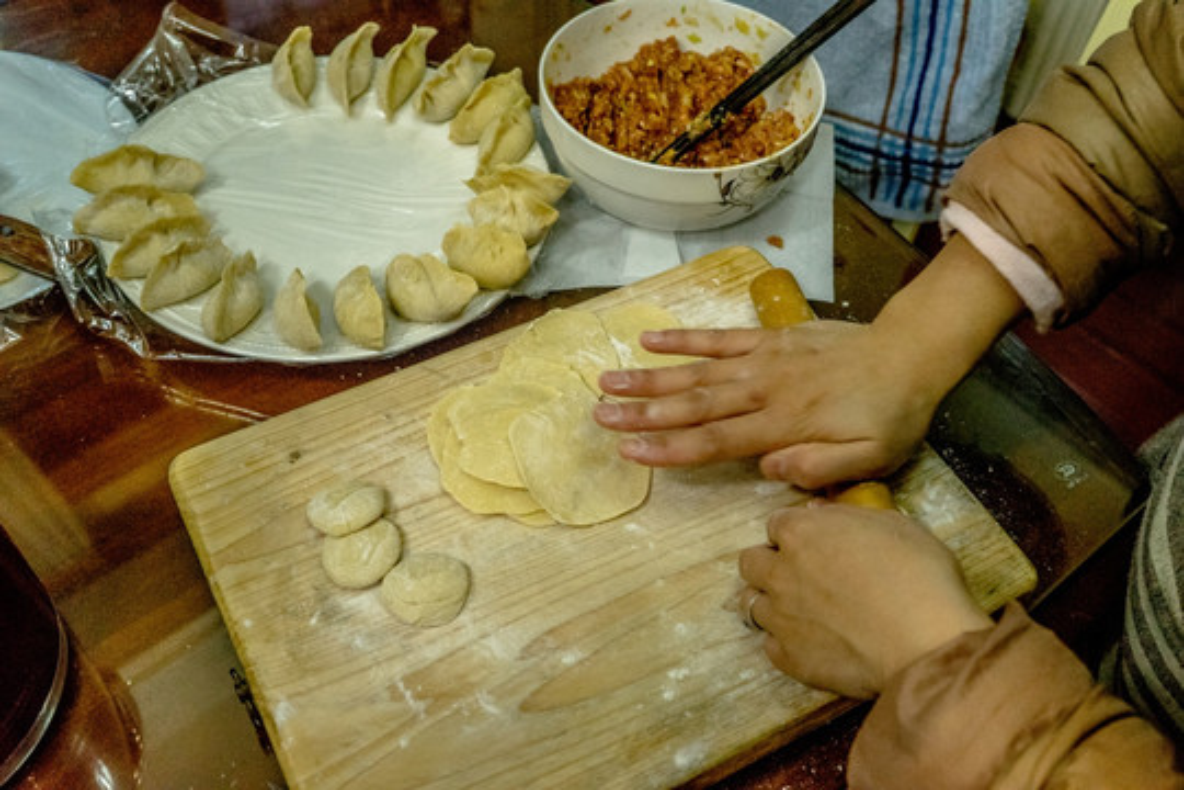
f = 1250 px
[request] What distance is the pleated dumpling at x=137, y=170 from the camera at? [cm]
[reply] 80.3 cm
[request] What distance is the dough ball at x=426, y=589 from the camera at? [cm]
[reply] 63.8 cm
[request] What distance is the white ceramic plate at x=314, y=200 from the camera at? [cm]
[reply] 83.1 cm
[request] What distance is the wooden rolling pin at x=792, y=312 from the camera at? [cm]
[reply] 74.2 cm
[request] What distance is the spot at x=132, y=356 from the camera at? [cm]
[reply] 75.9 cm
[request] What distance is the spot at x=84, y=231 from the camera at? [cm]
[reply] 76.3 cm
